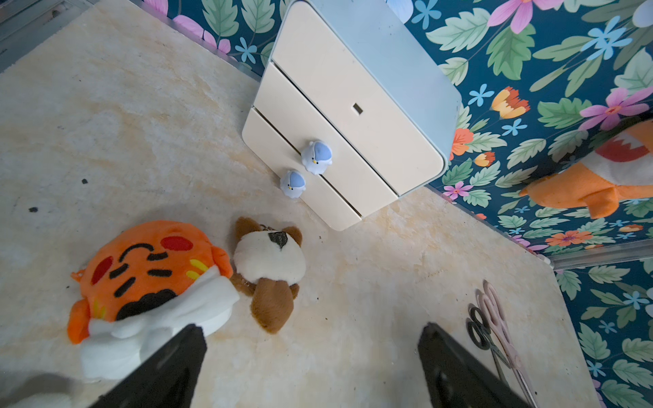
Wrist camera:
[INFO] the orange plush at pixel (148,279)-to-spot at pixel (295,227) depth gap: 127 mm
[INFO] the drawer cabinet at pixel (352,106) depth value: 196 mm
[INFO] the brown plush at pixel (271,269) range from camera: 214 mm
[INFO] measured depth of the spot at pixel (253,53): 347 mm
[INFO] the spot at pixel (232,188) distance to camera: 265 mm
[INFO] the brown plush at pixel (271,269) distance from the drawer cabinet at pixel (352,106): 156 mm
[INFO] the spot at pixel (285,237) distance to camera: 236 mm
